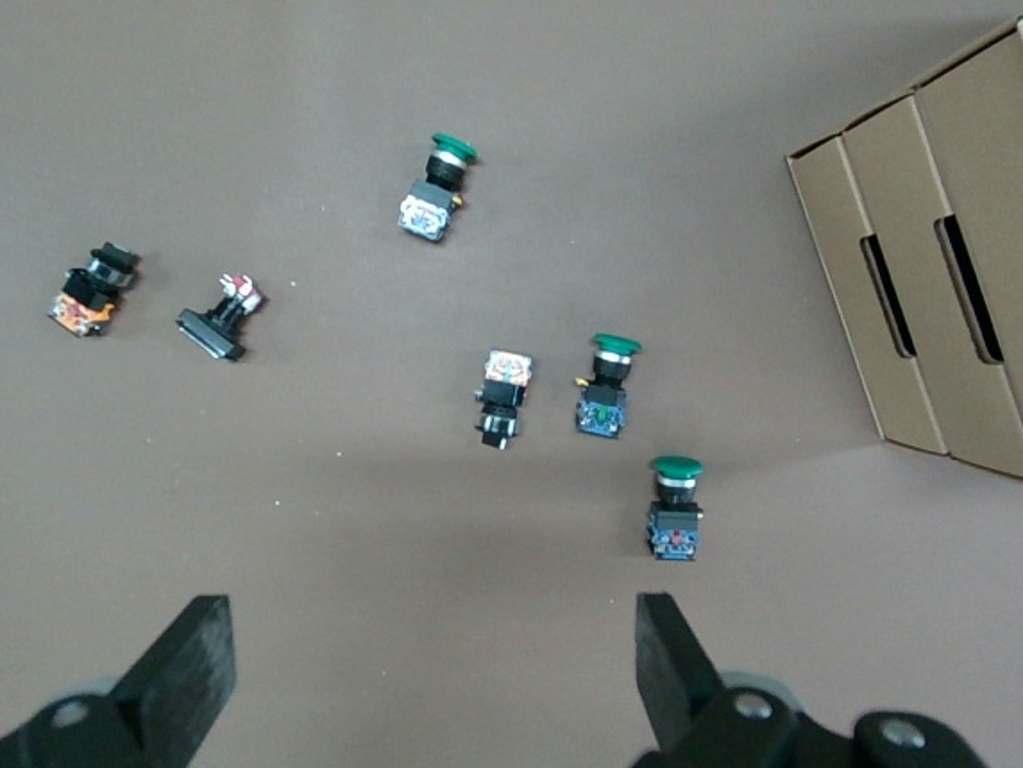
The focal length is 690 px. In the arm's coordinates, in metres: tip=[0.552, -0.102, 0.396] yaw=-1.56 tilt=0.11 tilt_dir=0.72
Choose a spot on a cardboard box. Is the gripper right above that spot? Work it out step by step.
Cardboard box: at (927, 194)
Spot straight below the gripper: (497, 428)
Gap right in the picture ≈ 0.256 m
Gap up in the picture ≈ 0.148 m
Picture right, in the arm's axes = (cos(yaw), sin(yaw)) = (cos(-1.56), sin(-1.56)) = (0.011, -1.000)
Picture up, in the arm's axes = (-sin(yaw), cos(yaw)) = (1.000, 0.011)
Move = gap right × picture right + gap up × picture up = 0.256 × (0.011, -1.000) + 0.148 × (1.000, 0.011) = (0.151, -0.254) m
New position = tip + move = (0.552, -0.102) + (0.151, -0.254) = (0.703, -0.356) m
Length of the move = √(0.151² + (-0.254)²) = 0.295 m
Lined up (within 0.02 m)? 0.295 ≥ 0.02, so no
